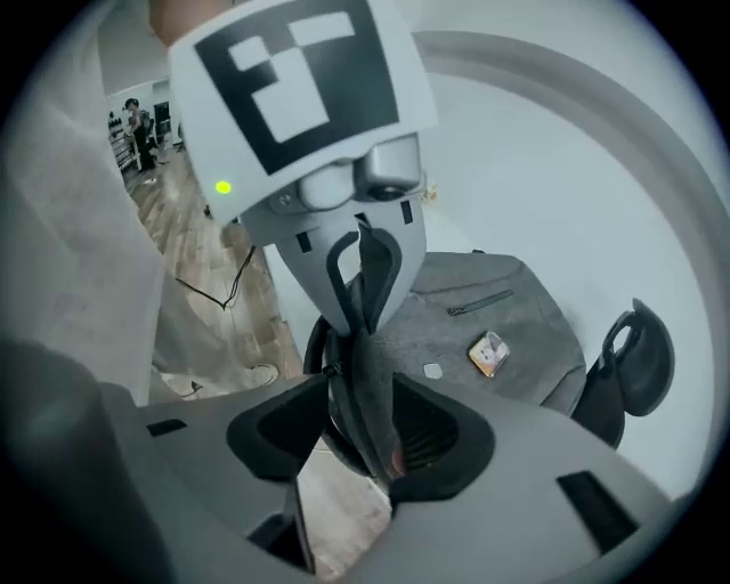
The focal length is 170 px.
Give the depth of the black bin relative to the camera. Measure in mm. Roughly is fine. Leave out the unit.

not visible

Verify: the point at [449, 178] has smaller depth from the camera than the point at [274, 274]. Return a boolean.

false

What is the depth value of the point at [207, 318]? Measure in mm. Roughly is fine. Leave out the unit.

815

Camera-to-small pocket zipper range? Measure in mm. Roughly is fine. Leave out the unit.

243

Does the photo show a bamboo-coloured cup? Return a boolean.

false

